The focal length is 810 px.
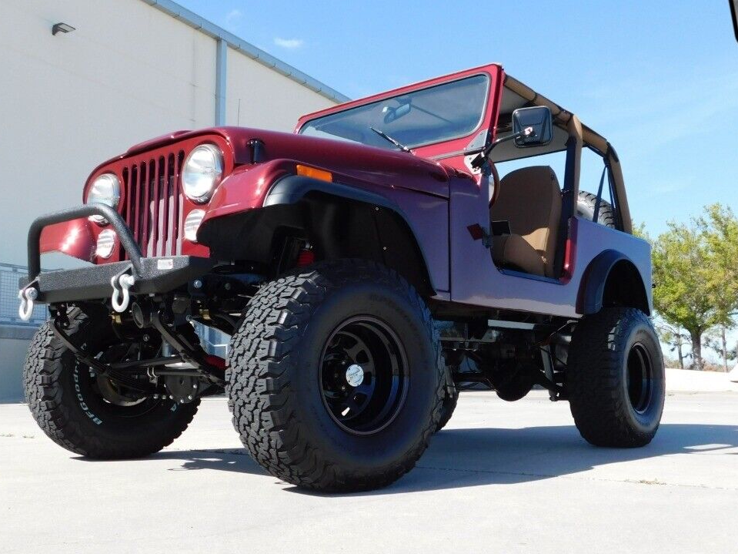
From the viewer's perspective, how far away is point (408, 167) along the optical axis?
3.76 metres

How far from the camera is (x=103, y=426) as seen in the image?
410 cm

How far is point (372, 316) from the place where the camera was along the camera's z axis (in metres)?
3.23

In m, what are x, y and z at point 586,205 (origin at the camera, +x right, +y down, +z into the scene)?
(1.59, -0.52, 5.94)

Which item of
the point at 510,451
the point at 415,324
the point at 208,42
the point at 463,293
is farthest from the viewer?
the point at 208,42

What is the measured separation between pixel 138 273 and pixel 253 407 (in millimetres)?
677

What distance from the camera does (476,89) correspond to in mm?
4701

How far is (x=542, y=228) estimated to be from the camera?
4.96 metres

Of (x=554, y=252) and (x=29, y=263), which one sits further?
(x=554, y=252)

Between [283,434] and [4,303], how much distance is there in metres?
12.2

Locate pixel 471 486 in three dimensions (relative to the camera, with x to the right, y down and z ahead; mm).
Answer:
(414, 846, 3260)

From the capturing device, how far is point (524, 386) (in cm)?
538

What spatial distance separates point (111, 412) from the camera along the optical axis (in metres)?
4.18

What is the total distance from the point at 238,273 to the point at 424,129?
182cm

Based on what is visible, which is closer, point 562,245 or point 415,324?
point 415,324

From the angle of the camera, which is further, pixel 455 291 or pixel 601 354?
pixel 601 354

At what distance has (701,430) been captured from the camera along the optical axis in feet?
21.4

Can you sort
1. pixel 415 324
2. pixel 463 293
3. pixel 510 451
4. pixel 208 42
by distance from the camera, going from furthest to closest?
pixel 208 42 > pixel 510 451 > pixel 463 293 > pixel 415 324

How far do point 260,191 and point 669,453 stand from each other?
3.06m

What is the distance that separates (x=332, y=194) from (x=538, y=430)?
153 inches

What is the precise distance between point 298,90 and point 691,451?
20.0 metres

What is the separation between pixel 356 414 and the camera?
11.0 ft

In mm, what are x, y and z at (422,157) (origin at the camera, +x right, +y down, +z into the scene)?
(282, -623, 4257)
